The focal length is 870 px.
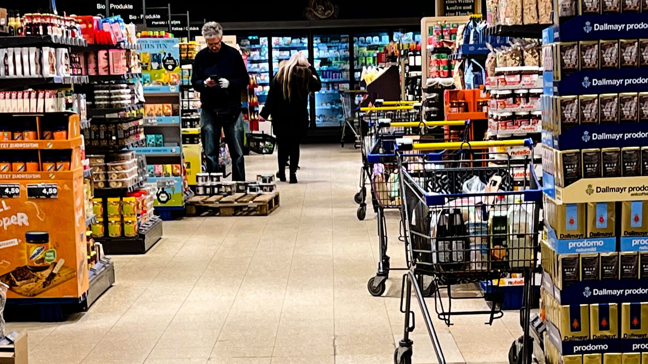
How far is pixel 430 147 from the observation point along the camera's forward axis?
529 centimetres

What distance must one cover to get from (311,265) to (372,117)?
129 inches

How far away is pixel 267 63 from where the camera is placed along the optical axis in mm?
18562

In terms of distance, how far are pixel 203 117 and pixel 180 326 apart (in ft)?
17.4

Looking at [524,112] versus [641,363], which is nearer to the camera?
[641,363]

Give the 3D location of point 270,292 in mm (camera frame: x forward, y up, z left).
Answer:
(5953, -754, 367)

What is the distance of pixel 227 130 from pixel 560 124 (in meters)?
7.20

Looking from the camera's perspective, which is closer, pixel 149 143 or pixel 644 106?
pixel 644 106

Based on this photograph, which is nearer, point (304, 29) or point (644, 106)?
point (644, 106)

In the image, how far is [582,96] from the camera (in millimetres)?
3326

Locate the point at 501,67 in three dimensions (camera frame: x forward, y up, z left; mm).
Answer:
(5621, 741, -1143)

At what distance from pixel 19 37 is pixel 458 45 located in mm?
3799

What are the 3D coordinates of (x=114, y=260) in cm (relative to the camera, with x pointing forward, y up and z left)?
(721, -65, 173)

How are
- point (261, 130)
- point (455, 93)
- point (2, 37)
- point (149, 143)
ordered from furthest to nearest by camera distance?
point (261, 130) > point (149, 143) > point (455, 93) > point (2, 37)

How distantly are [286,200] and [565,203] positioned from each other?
23.6 ft

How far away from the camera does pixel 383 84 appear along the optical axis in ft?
41.0

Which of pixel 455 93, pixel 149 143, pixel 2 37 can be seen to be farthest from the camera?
pixel 149 143

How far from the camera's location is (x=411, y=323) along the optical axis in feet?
17.0

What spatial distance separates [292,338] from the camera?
4887 mm

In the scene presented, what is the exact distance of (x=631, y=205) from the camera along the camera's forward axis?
11.1 ft

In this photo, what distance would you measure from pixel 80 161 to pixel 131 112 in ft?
7.20

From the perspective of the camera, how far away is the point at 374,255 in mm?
7094

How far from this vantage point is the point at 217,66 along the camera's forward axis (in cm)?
1002
